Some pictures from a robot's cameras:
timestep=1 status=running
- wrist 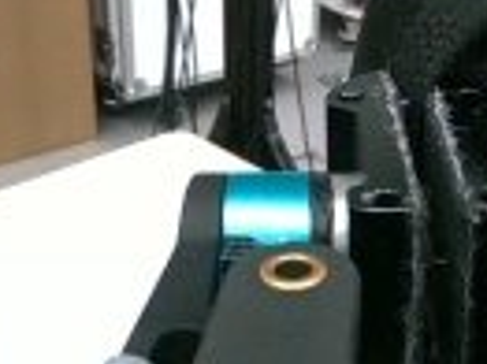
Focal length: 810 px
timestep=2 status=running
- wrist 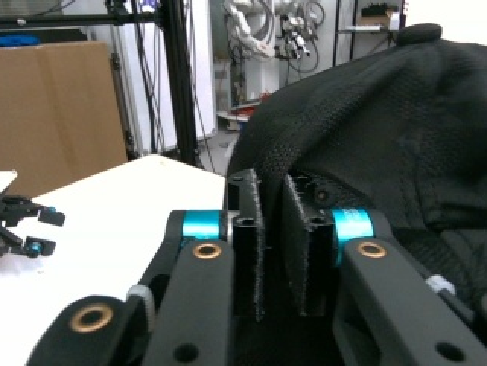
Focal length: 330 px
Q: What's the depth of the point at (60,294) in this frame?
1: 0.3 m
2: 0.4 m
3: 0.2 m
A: 2
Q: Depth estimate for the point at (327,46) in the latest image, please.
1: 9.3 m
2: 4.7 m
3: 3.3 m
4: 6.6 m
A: 3
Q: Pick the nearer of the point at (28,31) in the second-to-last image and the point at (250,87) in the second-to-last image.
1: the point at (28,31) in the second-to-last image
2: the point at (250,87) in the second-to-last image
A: 2
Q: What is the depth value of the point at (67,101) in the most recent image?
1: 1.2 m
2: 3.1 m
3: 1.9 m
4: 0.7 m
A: 3
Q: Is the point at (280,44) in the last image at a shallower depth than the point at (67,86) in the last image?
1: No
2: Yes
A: 1
